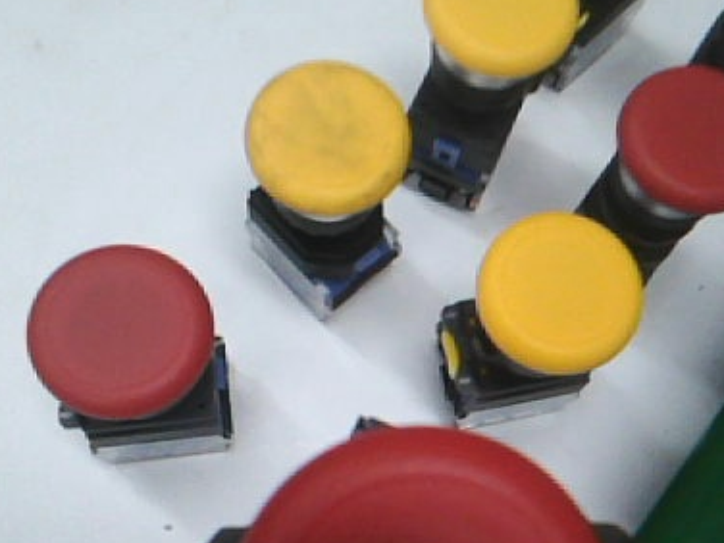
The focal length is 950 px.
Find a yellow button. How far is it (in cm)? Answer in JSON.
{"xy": [328, 139], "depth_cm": 21.9}
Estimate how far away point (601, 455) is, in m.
0.286
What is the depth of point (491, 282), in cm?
21.5
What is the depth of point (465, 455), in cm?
9.7
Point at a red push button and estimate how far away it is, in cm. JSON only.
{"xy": [692, 126], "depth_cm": 22.9}
